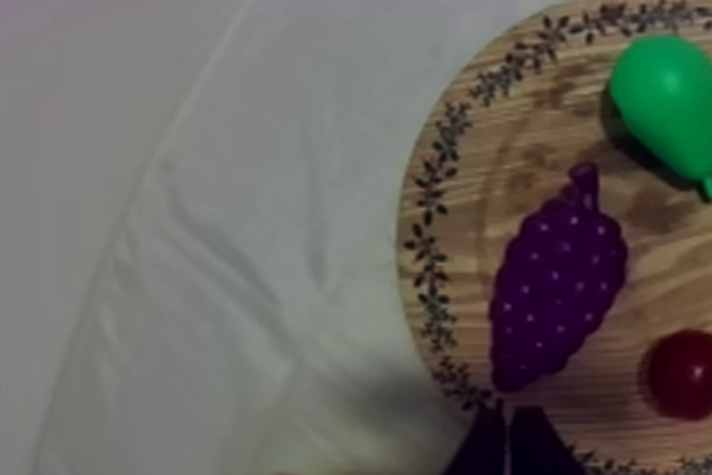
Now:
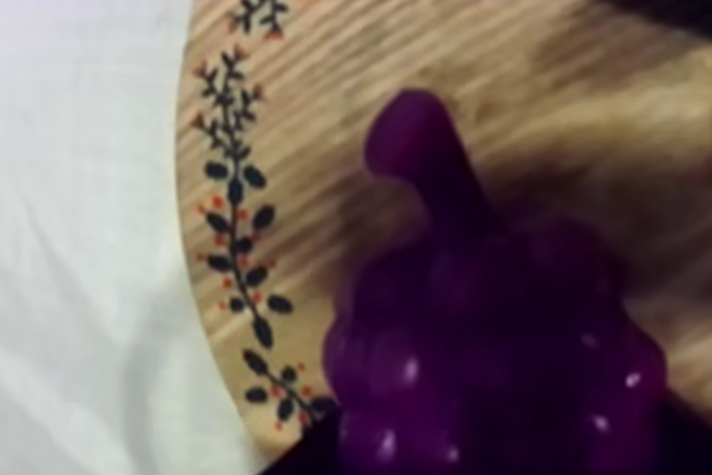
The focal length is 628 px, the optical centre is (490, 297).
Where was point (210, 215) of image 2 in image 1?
[426, 162]
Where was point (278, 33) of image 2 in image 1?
[487, 105]
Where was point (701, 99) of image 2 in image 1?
[632, 189]
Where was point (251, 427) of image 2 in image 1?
[399, 257]
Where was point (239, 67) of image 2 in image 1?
[466, 111]
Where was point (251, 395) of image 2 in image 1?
[407, 243]
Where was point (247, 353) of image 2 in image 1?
[416, 224]
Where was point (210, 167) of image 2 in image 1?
[436, 143]
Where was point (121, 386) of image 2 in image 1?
[319, 226]
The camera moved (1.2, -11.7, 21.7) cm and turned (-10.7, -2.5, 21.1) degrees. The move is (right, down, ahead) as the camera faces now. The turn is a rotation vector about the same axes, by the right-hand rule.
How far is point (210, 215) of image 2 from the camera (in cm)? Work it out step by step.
Match in image 1: (426, 162)
Lens distortion: too large to triangulate
Depth: about 16.2 cm
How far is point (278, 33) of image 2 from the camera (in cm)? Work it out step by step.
Match in image 1: (487, 105)
Lens distortion: too large to triangulate
Depth: about 14.5 cm
